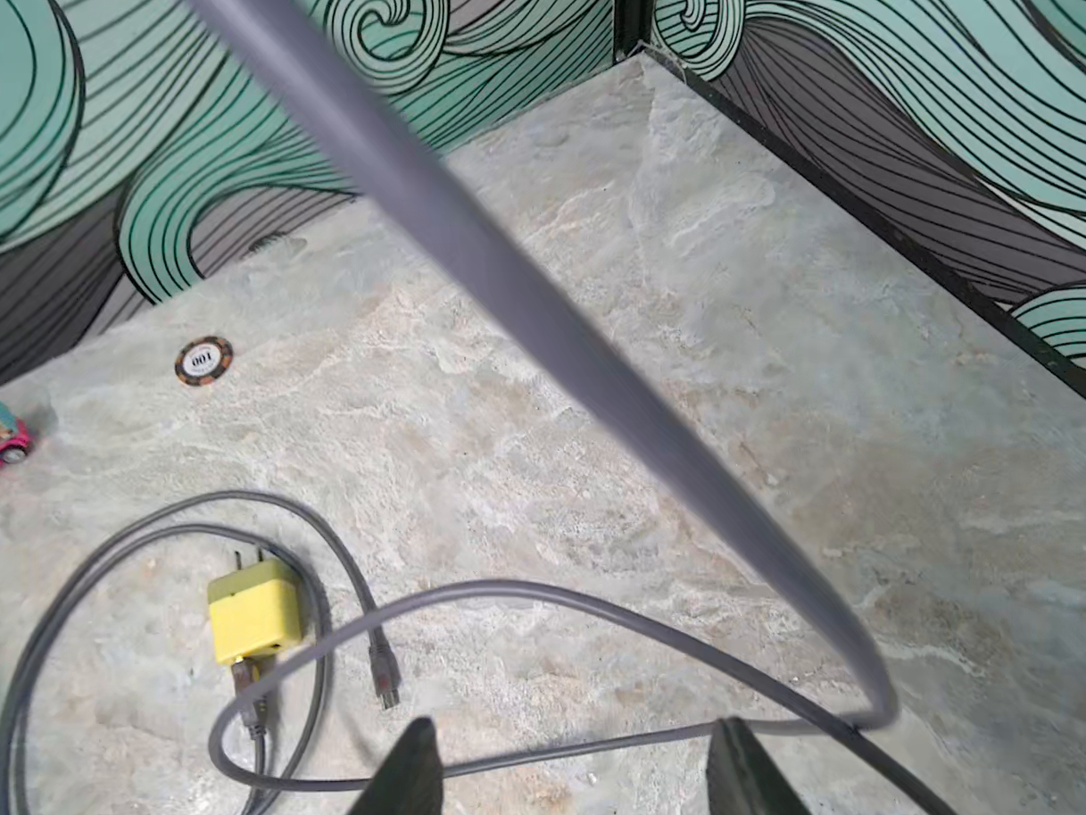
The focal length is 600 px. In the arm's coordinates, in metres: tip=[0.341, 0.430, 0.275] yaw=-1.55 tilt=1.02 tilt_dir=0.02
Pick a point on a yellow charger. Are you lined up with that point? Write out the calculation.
Yellow charger: pixel (252, 616)
Going straight down, the gripper lands at: (563, 797)
Error right in the picture ≈ -0.175 m
Error up in the picture ≈ 0.080 m
Picture right, in the arm's axes = (cos(yaw), sin(yaw)) = (cos(-1.55), sin(-1.55)) = (0.021, -1.000)
Picture up, in the arm's axes = (-sin(yaw), cos(yaw)) = (1.000, 0.021)
Move = error right * picture right + error up * picture up = -0.175 * (0.021, -1.000) + 0.080 * (1.000, 0.021) = (0.076, 0.177) m
Goal = tip + move = (0.341, 0.430) + (0.076, 0.177) = (0.417, 0.607) m
Distance to move = sqrt(0.076^2 + 0.177^2) = 0.193 m
Lined up (within 0.02 m)? 0.193 >= 0.02, so no
